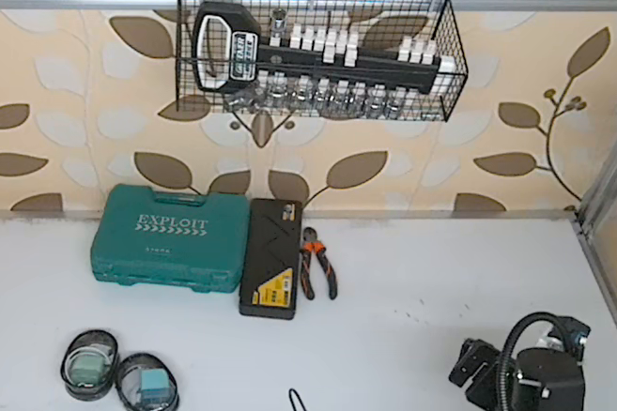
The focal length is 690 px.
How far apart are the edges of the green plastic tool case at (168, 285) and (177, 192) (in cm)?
19.6
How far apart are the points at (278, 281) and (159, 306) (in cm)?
19.5
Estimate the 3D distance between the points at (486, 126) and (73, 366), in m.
0.756
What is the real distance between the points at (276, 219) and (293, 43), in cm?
40.0
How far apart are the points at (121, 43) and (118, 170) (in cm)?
24.1
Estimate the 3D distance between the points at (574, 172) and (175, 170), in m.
0.686
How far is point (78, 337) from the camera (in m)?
1.029
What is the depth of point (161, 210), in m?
1.182
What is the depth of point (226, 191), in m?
1.214
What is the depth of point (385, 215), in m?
1.254
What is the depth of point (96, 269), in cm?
110.8
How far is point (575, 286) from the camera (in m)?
1.133
